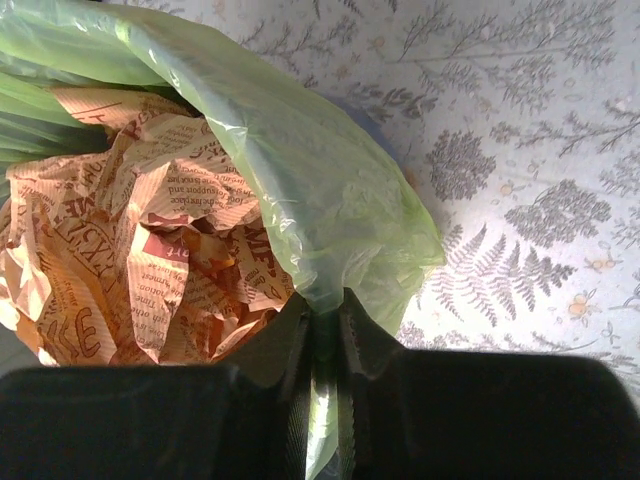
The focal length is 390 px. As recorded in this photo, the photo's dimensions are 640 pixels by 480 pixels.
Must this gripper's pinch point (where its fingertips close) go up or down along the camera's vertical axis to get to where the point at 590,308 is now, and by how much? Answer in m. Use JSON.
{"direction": "down", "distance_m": 0.036}

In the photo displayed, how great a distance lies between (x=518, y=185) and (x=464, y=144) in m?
0.058

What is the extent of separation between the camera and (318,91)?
380 mm

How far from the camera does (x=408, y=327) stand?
1.358 ft

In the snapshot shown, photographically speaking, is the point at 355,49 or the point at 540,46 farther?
the point at 355,49

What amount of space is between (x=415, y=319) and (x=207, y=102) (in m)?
0.345

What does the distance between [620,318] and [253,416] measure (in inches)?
15.14

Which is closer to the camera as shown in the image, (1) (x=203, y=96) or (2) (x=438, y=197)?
(1) (x=203, y=96)

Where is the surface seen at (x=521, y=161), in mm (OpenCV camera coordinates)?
(168, -71, 323)

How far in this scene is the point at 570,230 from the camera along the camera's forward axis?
32.1 centimetres

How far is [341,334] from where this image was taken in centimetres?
9.7

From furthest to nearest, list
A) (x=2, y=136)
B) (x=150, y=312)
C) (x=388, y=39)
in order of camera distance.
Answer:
(x=388, y=39), (x=2, y=136), (x=150, y=312)

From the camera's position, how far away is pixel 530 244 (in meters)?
0.338

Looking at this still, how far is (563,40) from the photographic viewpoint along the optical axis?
28.8cm

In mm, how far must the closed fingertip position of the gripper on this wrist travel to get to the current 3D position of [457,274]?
261

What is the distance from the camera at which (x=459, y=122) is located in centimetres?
33.5

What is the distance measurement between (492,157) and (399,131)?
0.085 metres

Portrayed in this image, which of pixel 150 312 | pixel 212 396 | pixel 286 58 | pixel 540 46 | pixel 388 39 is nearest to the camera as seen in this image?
pixel 212 396

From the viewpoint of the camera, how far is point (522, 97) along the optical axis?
1.017ft

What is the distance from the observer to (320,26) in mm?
360

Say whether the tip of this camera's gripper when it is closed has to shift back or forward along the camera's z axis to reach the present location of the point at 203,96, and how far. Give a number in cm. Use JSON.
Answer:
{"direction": "back", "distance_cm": 3.7}

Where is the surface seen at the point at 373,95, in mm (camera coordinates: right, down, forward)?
(48, -139, 358)

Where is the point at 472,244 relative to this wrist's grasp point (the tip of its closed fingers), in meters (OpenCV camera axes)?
(0.140, -0.019, 0.211)

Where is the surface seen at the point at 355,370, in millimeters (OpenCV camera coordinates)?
(6, 23, 71)

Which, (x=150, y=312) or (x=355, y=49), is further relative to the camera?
(x=355, y=49)

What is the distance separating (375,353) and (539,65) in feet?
1.027

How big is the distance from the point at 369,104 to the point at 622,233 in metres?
0.237
